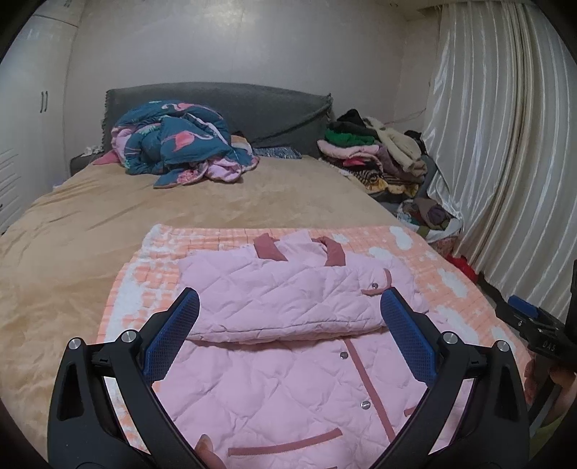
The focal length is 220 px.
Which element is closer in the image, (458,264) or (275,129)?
(458,264)

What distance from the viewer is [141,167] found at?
1.06 meters

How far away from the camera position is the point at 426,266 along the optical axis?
2.068 feet

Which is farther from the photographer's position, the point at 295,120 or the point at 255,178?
the point at 295,120

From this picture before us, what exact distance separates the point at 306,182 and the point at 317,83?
140.6 cm

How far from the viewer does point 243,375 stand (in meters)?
0.26

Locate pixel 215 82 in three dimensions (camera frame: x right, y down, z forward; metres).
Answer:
(-0.667, -1.346, 1.631)

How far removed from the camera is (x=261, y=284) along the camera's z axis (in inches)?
14.72

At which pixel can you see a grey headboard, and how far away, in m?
(252,108), 1.730 m

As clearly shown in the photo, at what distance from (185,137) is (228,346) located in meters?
1.03

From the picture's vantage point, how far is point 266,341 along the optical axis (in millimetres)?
317

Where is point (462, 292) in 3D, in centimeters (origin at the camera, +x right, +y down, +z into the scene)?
(54.5, 19.6, 51.5)

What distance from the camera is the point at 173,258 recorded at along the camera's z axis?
0.48 meters

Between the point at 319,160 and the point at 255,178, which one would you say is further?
the point at 319,160

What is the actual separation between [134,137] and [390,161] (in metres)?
1.88

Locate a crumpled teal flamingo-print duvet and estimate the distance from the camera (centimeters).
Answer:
(180, 141), 95.3 centimeters

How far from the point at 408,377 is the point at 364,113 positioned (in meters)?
2.52

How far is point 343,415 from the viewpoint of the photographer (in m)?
0.21

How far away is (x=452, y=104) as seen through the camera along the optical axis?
1.33 m
